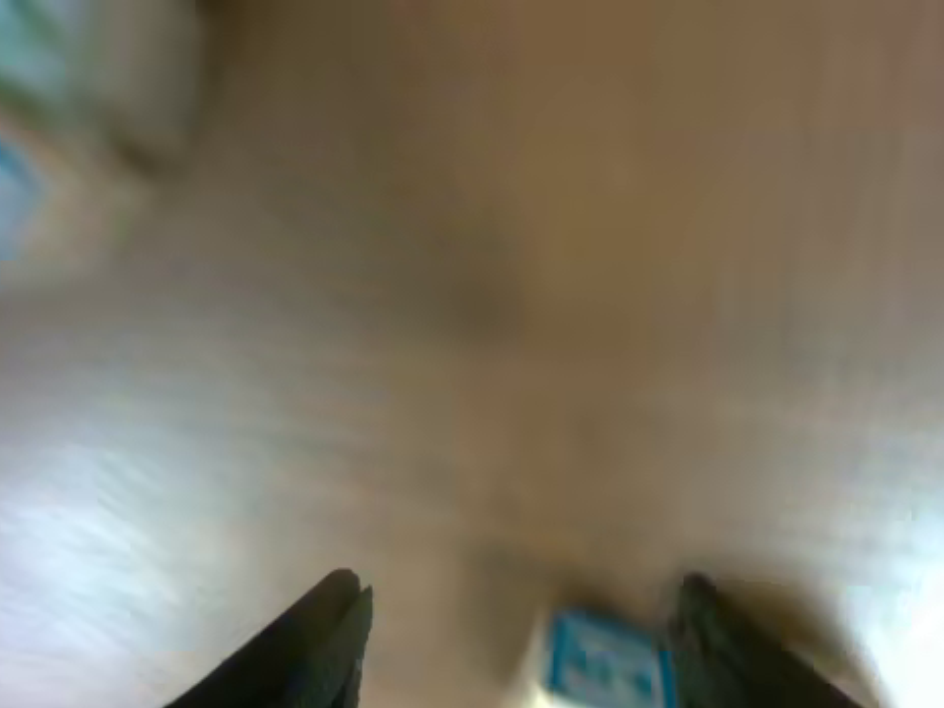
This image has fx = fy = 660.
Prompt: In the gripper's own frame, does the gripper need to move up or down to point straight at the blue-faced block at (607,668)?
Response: down

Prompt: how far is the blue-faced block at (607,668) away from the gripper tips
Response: ~5.8 cm

